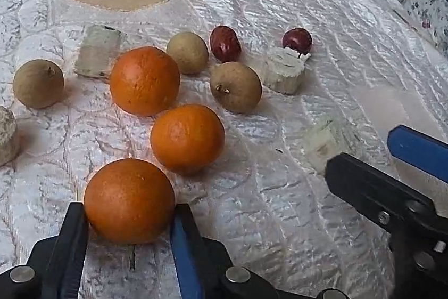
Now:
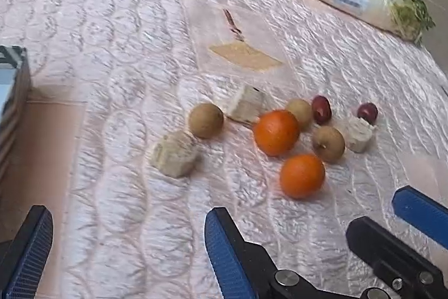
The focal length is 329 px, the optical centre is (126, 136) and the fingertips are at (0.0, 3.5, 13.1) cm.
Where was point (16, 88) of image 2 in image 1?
out of view
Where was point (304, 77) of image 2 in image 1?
[203, 10]
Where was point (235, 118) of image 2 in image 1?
[84, 73]
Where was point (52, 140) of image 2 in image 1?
out of view
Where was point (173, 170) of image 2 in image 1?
out of view
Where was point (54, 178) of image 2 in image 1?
out of view
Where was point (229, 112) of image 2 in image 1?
[74, 67]
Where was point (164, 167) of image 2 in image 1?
out of view
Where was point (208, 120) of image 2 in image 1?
[31, 82]
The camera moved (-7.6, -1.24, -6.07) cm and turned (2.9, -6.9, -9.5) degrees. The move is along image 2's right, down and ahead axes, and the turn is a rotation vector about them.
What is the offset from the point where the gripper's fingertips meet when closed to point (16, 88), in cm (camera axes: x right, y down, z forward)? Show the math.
Match in image 1: out of view, so can't triangulate
Estimated depth ≈ 19.8 cm
Right of the camera ≈ -7.0 cm
Down from the camera ≈ -3.1 cm
Offset = (right, down, depth) - fingertips = (-7.0, -3.1, 19.8) - (0.0, 3.5, 13.1) = (-7.0, -6.6, 6.7) cm
If I closed now, would that point be between the fingertips? no
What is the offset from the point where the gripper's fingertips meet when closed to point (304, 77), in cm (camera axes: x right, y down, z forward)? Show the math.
Match in image 1: (203, 10)
Lens distortion: too large to triangulate
Estimated depth ≈ 28.6 cm
Right of the camera ≈ 17.5 cm
Down from the camera ≈ -5.8 cm
Offset = (right, down, depth) - fingertips = (17.5, -5.8, 28.6) - (0.0, 3.5, 13.1) = (17.5, -9.3, 15.5) cm
If I closed now, would that point be between the fingertips? no
